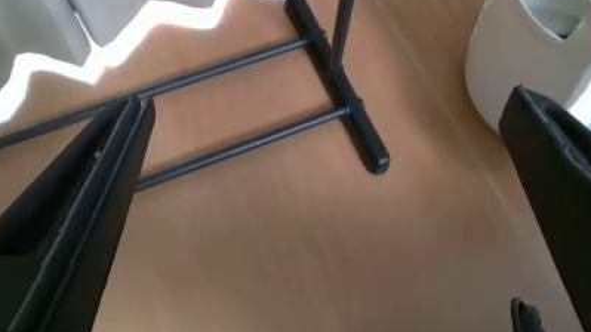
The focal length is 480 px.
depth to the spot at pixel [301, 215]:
32.3 in.
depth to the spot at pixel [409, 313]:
30.0 in.
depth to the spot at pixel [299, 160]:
33.8 in.
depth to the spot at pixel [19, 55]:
35.6 in.
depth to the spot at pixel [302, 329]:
29.5 in.
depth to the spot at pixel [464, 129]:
35.1 in.
